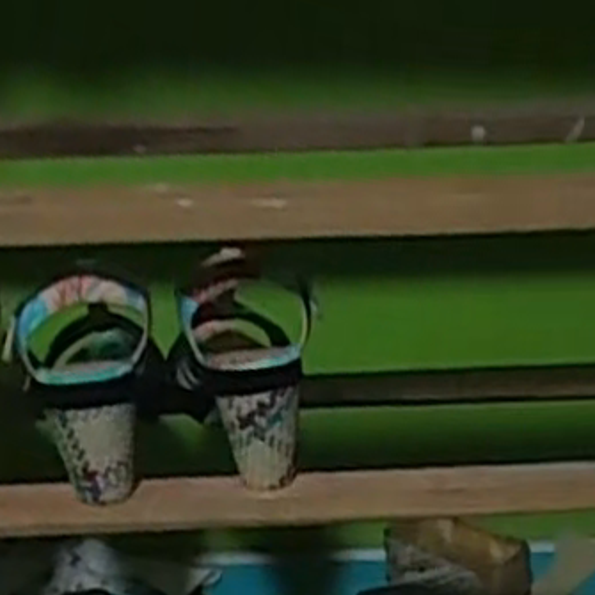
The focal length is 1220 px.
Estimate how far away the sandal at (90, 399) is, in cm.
73.9
